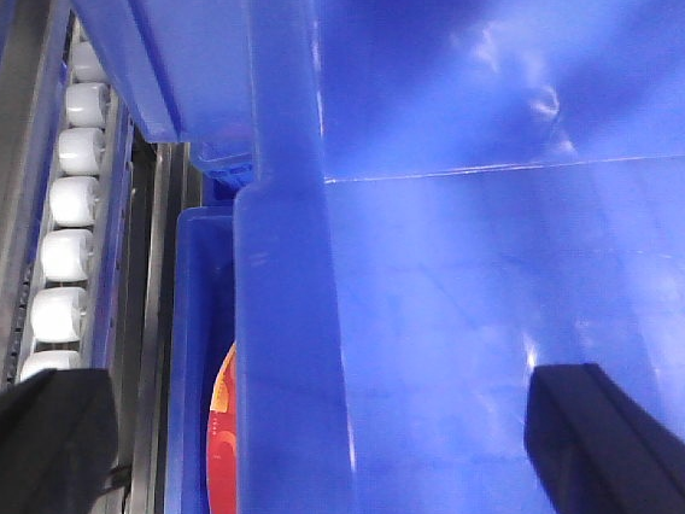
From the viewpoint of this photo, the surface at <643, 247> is 32.8 cm away.
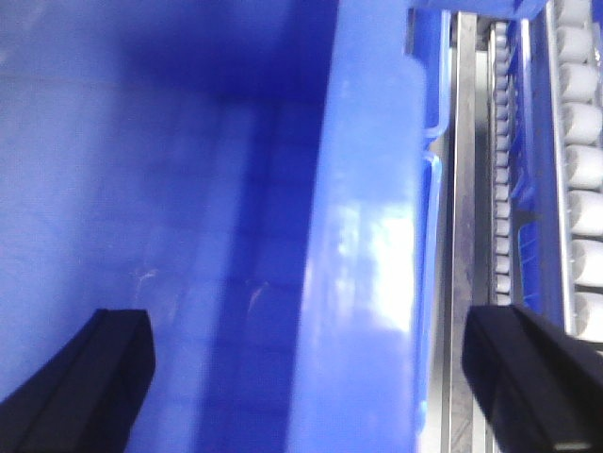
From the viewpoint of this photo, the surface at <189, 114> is 28.9 cm away.
